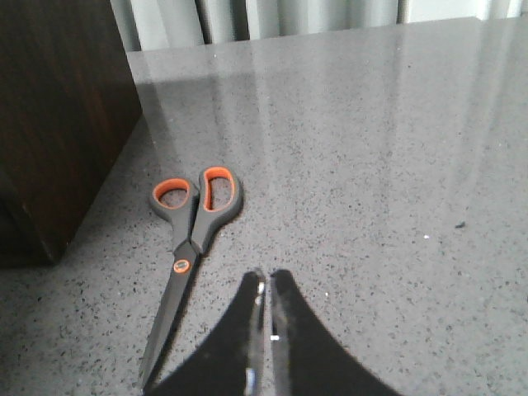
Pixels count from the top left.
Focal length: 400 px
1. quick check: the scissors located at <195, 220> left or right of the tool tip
Left
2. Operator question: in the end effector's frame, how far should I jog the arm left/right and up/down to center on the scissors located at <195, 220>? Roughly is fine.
5 centimeters to the left and 6 centimeters down
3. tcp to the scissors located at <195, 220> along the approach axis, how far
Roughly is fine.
19 centimeters
